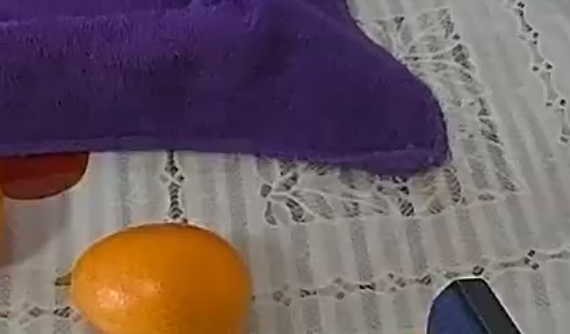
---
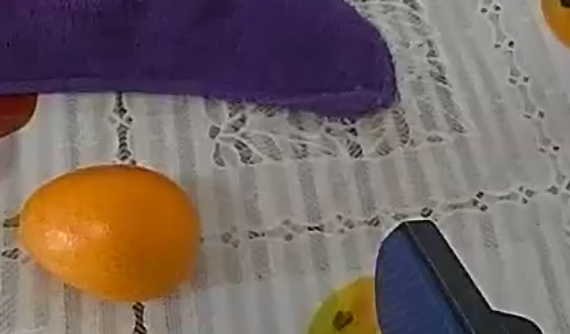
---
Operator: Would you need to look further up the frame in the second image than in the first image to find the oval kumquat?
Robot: yes
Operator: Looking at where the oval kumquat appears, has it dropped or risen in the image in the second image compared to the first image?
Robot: risen
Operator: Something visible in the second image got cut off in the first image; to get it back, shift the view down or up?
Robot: down
